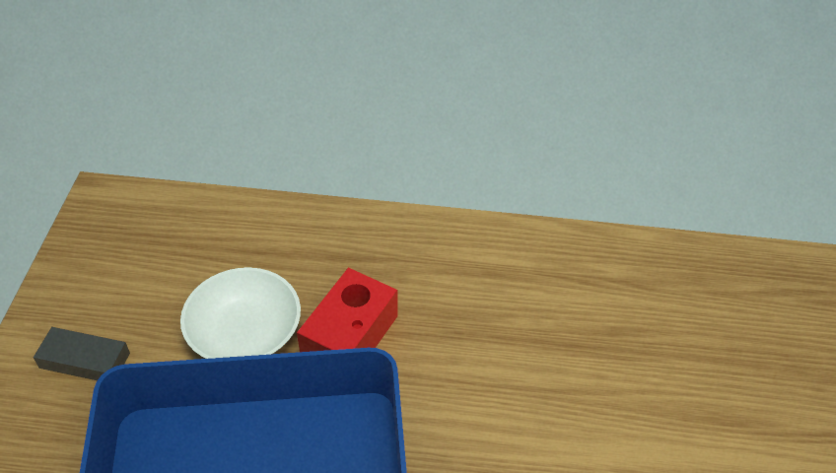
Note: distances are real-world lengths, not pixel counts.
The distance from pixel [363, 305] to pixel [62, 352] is 0.234 m.
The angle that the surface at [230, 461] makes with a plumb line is 90 degrees.
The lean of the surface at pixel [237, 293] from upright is 51 degrees.
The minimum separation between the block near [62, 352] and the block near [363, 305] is 0.135 m.
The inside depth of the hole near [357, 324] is 0.006 m.
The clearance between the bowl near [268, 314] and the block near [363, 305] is 0.008 m.
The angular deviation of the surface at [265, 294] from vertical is 49 degrees.
